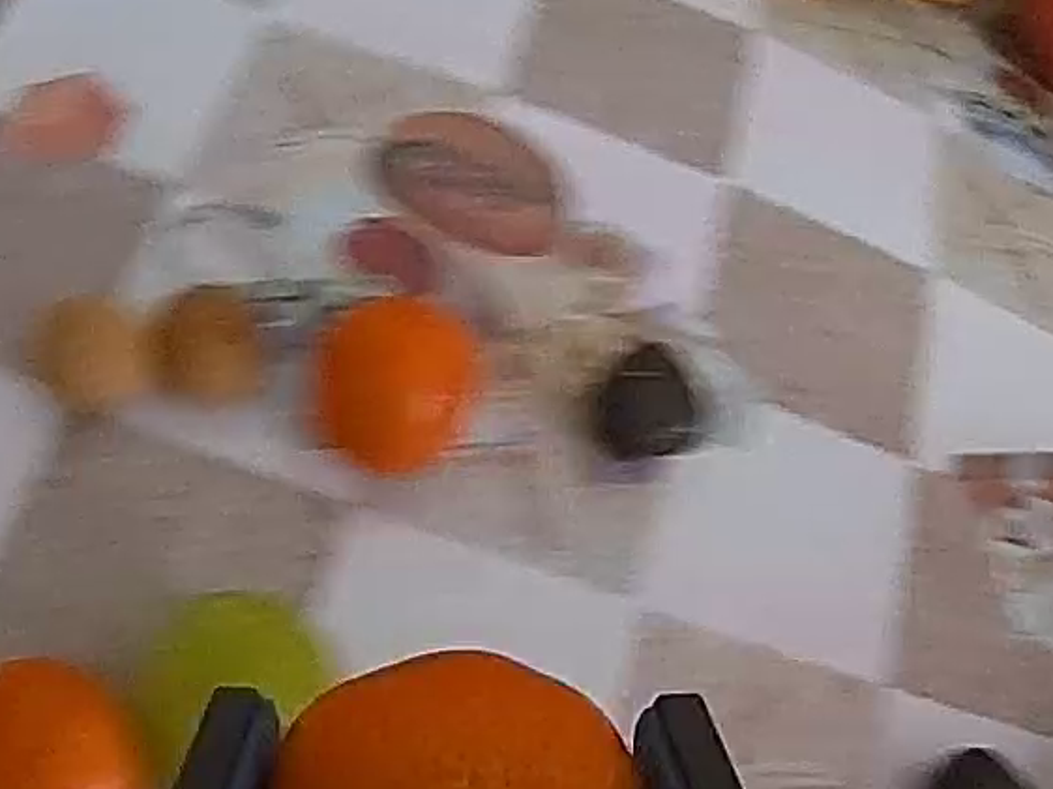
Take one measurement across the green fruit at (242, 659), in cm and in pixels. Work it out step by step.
Actual size ~ 3.5 cm
Endpoints: (133, 709), (310, 628)
Size in the image = sqrt((310 - 133)**2 + (709 - 628)**2) = 195 px
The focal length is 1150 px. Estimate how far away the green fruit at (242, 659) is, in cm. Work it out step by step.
Depth = focal length * actual size / size in the image = 1150 * 3.5 / 195 = 20.6 cm
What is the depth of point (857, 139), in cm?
32.8
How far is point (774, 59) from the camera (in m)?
0.333
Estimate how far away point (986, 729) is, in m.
0.259
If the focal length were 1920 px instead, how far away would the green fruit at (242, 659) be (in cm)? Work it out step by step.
Depth = focal length * actual size / size in the image = 1920 * 3.5 / 195 = 34.5 cm
